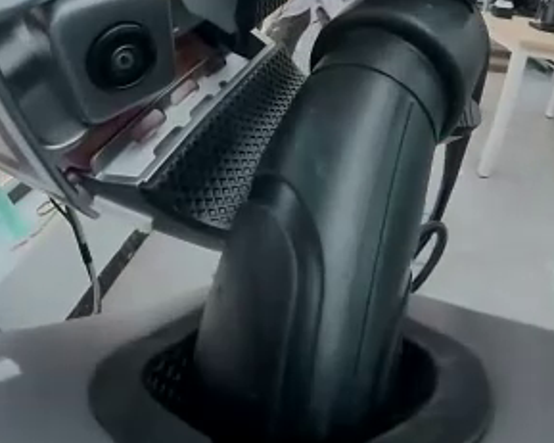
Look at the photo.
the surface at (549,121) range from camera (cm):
163.1
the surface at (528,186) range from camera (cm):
125.7
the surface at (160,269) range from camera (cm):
122.8
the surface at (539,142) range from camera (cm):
148.0
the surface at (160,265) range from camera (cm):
124.1
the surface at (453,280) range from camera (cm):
101.3
